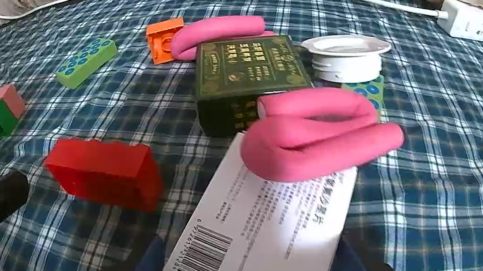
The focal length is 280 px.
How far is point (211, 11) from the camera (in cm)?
27.4
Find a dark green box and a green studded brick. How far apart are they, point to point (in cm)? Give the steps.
Dark green box: at (241, 70), depth ≈ 15.8 cm
Green studded brick: at (82, 63), depth ≈ 20.8 cm
Offset in the image plane ≈ 15.1 cm
Depth offset = 20.8 − 15.8 = 5.0 cm
Straight-line distance = √(offset in the image plane² + depth offset²) = √(15.1² + 5.0²) = 15.9 cm
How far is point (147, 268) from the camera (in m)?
0.089
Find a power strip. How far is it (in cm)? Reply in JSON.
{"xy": [466, 20], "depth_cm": 23.8}
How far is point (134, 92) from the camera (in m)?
0.198
